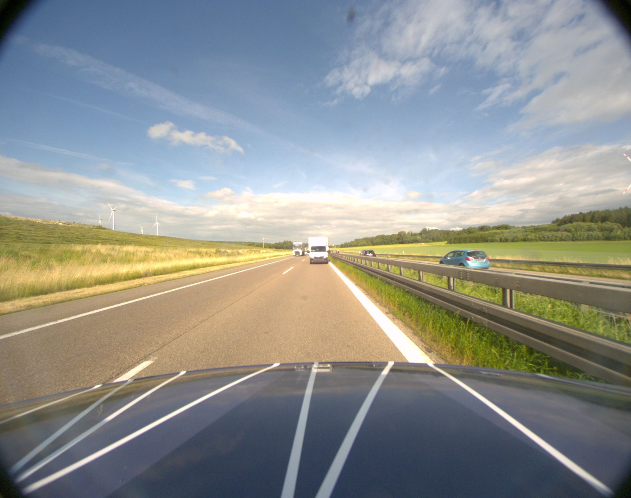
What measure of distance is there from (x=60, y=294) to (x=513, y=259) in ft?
78.1

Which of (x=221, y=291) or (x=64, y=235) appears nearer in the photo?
(x=221, y=291)

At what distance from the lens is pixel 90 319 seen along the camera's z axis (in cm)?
600

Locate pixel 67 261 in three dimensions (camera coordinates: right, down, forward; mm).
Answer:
(-23591, 950, 20933)

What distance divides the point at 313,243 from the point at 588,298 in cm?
2240

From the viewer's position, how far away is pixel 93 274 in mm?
12770

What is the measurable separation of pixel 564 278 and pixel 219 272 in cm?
2311

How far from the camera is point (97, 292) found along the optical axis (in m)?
10.7

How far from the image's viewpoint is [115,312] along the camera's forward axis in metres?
6.56

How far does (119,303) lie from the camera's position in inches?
314

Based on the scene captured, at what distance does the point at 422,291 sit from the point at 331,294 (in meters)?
3.65

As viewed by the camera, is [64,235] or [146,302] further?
[64,235]

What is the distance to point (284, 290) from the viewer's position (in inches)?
360

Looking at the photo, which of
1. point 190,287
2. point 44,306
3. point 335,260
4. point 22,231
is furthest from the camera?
point 22,231

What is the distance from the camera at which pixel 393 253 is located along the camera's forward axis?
4861 cm

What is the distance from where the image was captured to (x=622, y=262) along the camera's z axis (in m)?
12.2

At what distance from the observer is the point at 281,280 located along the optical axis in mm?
12315

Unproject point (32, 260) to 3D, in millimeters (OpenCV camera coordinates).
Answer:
(-23310, 756, 18184)

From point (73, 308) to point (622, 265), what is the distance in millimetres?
25404

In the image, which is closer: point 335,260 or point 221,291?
point 221,291

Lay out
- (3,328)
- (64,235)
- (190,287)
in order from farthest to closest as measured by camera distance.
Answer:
(64,235), (190,287), (3,328)

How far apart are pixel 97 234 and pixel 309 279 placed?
6535cm

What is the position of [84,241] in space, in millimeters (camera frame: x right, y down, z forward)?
(-41427, -1838, 39509)
